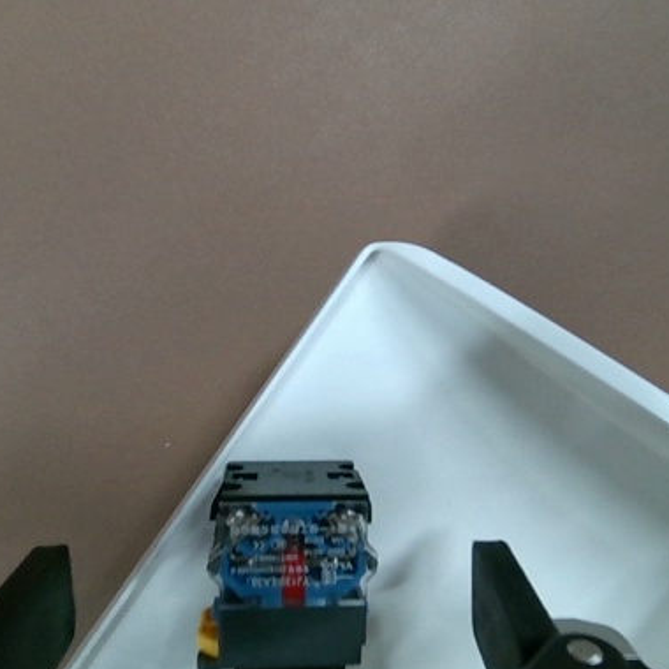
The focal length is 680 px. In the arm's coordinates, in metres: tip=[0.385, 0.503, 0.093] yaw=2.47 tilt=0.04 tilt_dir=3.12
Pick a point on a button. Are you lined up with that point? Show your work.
Button: at (289, 564)
Where the gripper would land: (273, 558)
Gap right in the image ≈ 0.004 m
Gap up in the image ≈ 0.007 m
Image right, in the arm's axes = (cos(yaw), sin(yaw)) = (cos(2.47), sin(2.47)) = (-0.783, 0.622)
Image up, in the arm's axes = (-sin(yaw), cos(yaw)) = (-0.622, -0.783)
Move = gap right · image right + gap up · image up = 0.004 · (-0.783, 0.622) + 0.007 · (-0.622, -0.783) = (-0.007, -0.003) m
New position = tip + move = (0.385, 0.503) + (-0.007, -0.003) = (0.378, 0.500) m
Distance to move = √((-0.007)² + (-0.003)²) = 0.008 m
Lined up (within 0.02 m)? 0.008 < 0.02, so yes
